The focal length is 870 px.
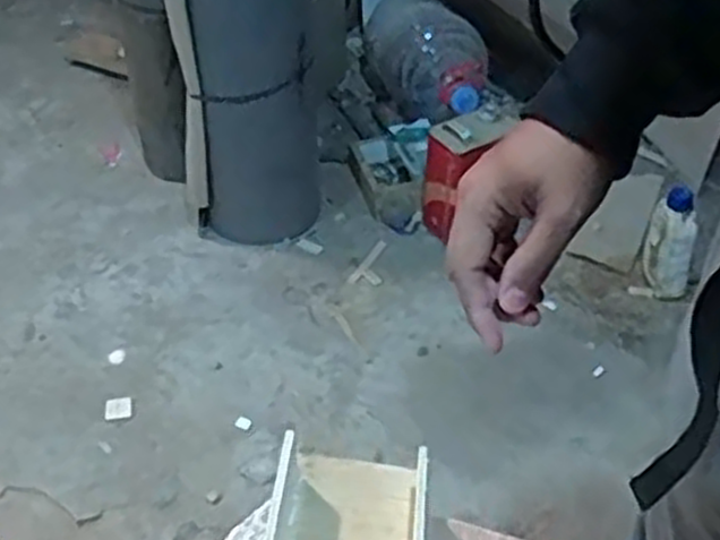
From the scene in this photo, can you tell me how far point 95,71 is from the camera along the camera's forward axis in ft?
7.699

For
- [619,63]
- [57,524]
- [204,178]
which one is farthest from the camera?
[204,178]

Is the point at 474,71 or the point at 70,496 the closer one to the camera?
the point at 70,496

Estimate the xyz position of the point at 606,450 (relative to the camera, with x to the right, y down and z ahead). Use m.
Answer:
(0.405, 0.295, 1.488)

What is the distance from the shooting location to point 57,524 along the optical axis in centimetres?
138.8

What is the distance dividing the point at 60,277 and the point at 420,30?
0.957 m

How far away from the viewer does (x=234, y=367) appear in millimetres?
1597

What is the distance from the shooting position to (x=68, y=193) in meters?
2.007

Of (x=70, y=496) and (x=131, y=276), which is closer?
(x=70, y=496)

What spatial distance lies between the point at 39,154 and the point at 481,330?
6.182 feet

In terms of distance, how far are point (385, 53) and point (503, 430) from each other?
931 mm

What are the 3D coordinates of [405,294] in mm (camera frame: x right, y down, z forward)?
(88, 46, 1724)

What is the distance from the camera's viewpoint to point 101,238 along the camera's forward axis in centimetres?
188.1

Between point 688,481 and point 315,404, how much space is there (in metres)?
0.926

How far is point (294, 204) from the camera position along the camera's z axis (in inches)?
75.22

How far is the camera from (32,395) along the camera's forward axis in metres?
1.542

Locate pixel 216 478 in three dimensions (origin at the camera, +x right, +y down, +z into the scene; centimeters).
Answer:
(-23.7, 33.8, 144.2)

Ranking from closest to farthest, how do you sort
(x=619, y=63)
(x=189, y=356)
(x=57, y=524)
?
(x=619, y=63), (x=57, y=524), (x=189, y=356)

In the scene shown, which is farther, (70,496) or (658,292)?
(658,292)

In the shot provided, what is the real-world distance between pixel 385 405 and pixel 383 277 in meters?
0.304

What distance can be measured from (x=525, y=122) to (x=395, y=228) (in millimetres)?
1382

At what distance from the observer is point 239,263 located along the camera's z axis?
178.4cm

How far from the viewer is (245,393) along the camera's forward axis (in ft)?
5.104
